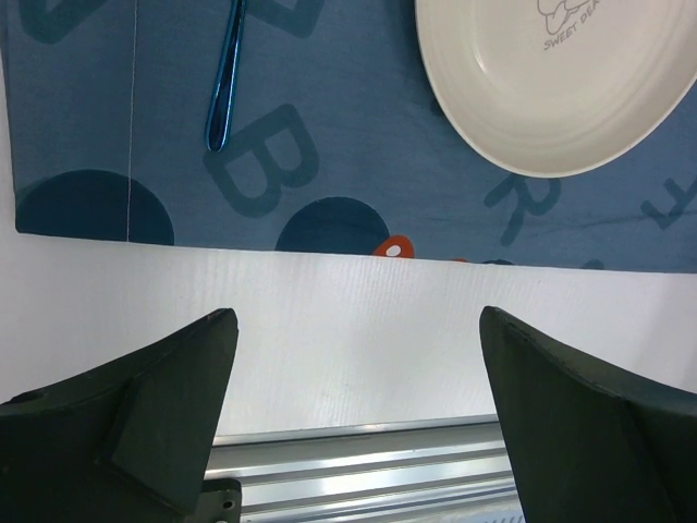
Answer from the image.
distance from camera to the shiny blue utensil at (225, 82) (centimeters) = 20.9
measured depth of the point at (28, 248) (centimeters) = 21.4
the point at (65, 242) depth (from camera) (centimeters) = 21.7
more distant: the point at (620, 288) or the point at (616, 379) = point at (620, 288)
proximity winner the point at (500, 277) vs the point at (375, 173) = point at (375, 173)
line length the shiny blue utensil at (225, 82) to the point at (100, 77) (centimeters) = 5.6
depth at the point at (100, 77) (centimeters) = 19.4
